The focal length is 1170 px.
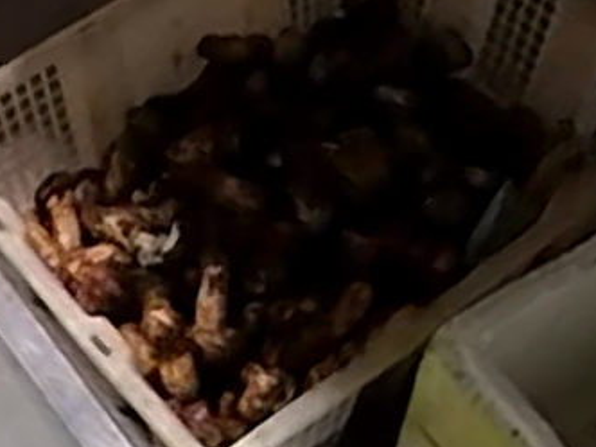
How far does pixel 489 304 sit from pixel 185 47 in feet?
1.362

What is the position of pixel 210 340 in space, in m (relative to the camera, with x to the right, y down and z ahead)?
(-0.061, 0.081, 0.818)

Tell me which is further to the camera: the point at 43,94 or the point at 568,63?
the point at 568,63

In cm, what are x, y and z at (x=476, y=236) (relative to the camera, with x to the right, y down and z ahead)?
(13.2, 0.9, 89.3)

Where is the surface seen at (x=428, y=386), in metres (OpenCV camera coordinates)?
(0.071, 0.090, 0.665)

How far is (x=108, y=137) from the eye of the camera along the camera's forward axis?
3.111ft

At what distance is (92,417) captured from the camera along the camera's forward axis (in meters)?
0.674

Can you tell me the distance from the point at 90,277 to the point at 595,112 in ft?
1.428

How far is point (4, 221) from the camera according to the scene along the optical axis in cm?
78.0

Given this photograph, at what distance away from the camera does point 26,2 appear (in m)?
1.600

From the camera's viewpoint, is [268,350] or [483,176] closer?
[268,350]

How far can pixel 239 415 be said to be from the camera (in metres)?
0.817

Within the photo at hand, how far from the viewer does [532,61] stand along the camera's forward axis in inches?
40.03

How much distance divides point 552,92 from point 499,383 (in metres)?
0.442

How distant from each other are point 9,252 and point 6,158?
16.6 cm

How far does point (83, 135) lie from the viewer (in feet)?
3.120

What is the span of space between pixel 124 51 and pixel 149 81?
0.157ft

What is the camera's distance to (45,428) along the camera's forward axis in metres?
0.860

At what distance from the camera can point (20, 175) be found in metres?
0.927

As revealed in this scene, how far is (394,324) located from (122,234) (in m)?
0.218

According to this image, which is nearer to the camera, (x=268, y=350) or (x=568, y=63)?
(x=268, y=350)
